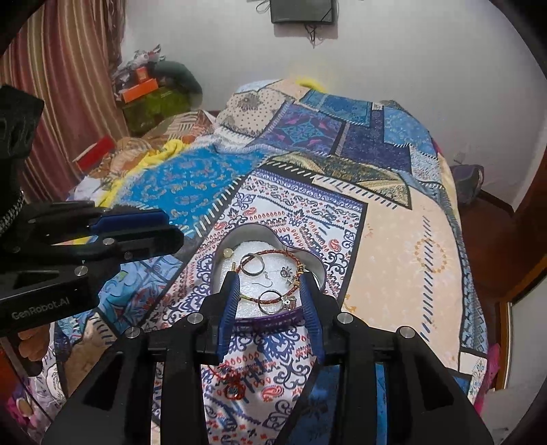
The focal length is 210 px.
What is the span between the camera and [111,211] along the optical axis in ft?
0.372

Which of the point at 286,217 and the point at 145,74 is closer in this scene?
the point at 286,217

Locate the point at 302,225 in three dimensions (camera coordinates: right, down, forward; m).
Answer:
(0.042, -0.001, 0.247)

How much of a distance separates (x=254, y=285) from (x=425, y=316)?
182 millimetres

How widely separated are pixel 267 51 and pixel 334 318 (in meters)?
1.569

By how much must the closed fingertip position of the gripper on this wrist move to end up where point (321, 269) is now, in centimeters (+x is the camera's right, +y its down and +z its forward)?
(4.5, 0.0, 4.3)

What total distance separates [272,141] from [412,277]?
0.411 meters

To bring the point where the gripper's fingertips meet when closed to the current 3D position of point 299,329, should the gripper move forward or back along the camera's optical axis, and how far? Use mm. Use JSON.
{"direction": "forward", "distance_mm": 34}

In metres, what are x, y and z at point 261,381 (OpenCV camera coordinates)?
(-0.004, 0.119, 0.130)

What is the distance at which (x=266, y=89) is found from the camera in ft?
2.013

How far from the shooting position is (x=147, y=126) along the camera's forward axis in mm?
1340

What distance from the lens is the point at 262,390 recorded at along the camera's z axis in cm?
12.5

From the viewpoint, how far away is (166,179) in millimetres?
317

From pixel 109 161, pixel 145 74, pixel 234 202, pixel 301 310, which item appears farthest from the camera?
pixel 145 74

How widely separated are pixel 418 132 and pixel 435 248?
0.511 meters

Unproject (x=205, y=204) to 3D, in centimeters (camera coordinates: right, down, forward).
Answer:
(-8.2, -2.9, 27.3)

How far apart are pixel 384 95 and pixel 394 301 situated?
1380 mm

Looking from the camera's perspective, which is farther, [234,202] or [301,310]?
[234,202]

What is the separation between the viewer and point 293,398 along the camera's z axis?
118mm

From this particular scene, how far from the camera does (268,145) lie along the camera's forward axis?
0.436m

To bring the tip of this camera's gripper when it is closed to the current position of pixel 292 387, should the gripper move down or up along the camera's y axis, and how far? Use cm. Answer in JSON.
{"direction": "down", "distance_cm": 8.6}

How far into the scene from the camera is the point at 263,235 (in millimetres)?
204

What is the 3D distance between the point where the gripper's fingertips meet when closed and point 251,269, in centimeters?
5.6

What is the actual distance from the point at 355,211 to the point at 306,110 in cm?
47.0

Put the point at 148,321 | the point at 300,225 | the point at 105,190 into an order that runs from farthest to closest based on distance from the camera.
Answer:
the point at 105,190 > the point at 300,225 > the point at 148,321

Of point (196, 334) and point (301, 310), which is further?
point (301, 310)

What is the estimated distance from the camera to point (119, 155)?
2.588ft
